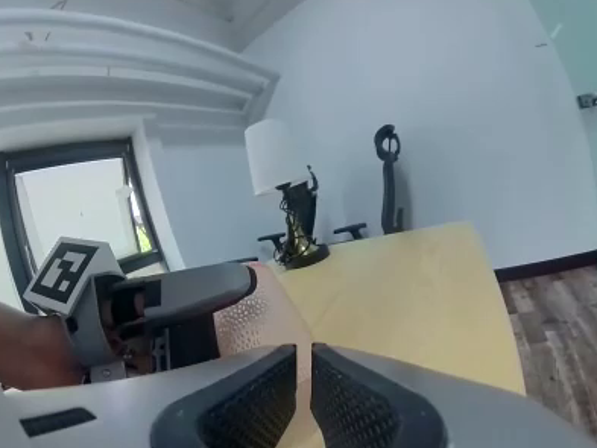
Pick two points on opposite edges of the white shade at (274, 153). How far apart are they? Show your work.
Physical size ≈ 11.7 cm
Endpoints: (249, 162), (294, 147)
Apparent size = √((294 - 249)² + (162 - 147)²) = 47 px
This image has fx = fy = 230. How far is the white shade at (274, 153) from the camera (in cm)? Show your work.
Depth = focal length × physical size / apparent size = 230 × 11.7 / 47 = 57.3 cm
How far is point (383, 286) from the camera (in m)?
0.323
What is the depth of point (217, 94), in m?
1.731
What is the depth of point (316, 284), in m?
0.416
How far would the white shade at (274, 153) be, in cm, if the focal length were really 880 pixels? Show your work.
Depth = focal length × physical size / apparent size = 880 × 11.7 / 47 = 219.1 cm
